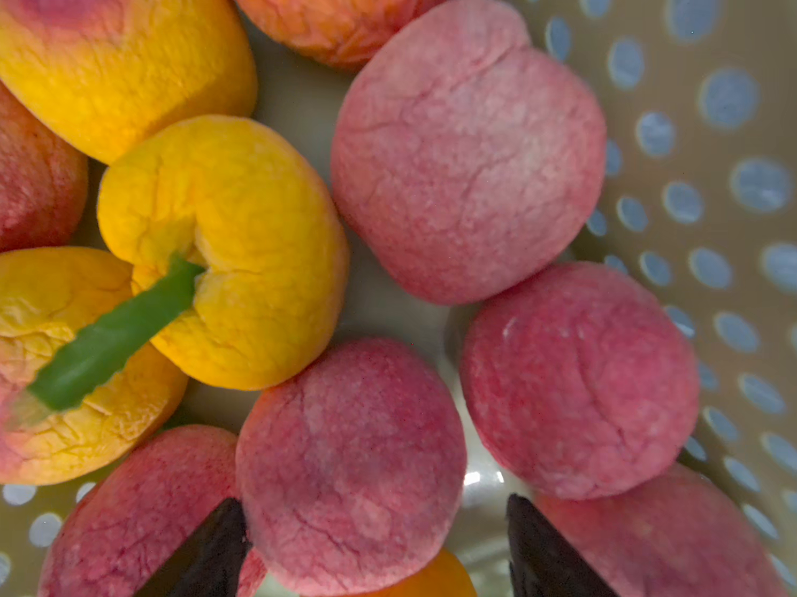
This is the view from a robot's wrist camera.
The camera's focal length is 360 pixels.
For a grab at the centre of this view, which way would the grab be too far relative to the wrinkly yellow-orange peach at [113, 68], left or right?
right

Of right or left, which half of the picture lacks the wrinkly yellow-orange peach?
right

